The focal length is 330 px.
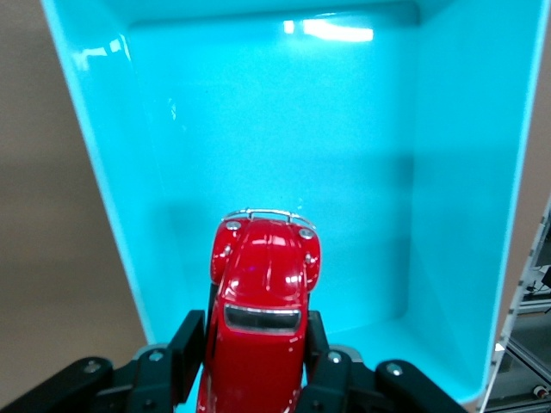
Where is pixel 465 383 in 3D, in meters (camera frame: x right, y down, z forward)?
(0.157, 0.147, 0.276)

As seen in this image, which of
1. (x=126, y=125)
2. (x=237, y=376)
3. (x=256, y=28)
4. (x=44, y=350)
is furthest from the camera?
(x=44, y=350)

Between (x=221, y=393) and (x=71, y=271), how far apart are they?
0.700ft

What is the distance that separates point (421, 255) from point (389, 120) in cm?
13.2

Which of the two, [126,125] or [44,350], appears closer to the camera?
[126,125]

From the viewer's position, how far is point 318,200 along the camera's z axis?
0.299m

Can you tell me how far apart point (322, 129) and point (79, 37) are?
18.0 centimetres

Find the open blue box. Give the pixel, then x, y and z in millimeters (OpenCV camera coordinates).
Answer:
[138,211], at (-85, 2, 203)

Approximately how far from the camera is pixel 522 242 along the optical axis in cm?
36.9

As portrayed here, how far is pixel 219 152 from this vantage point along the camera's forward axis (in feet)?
0.869

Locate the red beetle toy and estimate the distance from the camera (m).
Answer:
[263, 318], 0.127 m

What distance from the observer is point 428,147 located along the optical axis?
283mm

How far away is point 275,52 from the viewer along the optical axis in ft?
0.819

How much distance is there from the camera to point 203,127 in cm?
25.6

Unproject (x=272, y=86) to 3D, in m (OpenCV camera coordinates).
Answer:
(-0.004, -0.094, 0.258)

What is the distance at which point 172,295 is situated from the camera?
0.254 meters

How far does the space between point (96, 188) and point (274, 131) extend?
5.75 inches

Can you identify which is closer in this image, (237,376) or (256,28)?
(237,376)

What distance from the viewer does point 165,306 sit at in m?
0.230
